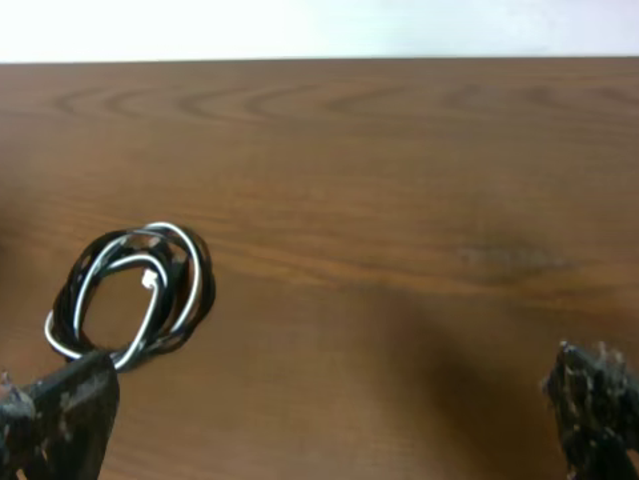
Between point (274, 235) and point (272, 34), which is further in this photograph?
point (272, 34)

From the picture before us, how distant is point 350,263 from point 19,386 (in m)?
0.283

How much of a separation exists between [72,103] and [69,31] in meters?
0.121

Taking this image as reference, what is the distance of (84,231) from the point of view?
17.29 inches

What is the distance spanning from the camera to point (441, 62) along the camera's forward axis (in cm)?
53.6

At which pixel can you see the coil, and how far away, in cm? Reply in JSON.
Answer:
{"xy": [187, 296], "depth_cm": 36.7}

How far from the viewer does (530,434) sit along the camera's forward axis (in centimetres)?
27.2

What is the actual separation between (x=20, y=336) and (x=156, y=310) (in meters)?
0.132

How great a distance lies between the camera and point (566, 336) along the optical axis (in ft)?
1.002

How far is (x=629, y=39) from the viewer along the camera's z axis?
1.593ft

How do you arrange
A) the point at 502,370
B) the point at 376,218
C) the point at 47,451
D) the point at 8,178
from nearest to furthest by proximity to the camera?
the point at 47,451, the point at 502,370, the point at 376,218, the point at 8,178

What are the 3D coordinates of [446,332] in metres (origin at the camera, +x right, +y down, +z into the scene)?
(0.095, 0.069, 0.320)

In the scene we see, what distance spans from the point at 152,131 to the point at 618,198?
0.501 meters

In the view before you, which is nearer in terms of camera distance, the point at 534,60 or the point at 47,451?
the point at 47,451

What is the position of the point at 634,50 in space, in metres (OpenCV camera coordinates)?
(0.367, -0.221, 0.492)

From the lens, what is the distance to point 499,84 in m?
0.493

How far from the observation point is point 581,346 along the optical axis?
0.300 metres

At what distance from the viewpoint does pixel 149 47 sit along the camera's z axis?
618mm
